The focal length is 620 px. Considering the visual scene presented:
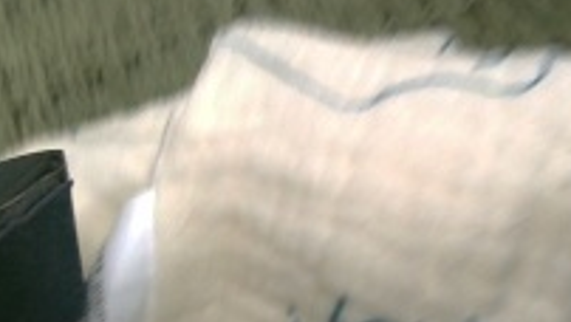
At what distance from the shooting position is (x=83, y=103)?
0.161 m

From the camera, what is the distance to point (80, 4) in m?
0.166

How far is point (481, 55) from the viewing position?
0.153 metres

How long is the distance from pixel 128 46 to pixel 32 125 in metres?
0.032

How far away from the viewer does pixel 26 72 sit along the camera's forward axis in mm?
164

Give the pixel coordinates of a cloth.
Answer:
(399, 179)

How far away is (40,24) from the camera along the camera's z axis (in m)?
0.166

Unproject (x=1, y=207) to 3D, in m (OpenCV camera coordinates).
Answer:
(-0.036, 0.006, 0.079)

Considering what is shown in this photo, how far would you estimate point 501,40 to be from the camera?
153 mm

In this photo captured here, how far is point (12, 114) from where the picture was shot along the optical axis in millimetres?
162

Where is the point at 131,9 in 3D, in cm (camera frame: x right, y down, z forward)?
(-4.0, -3.9, 16.5)

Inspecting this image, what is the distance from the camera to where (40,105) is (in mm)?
162
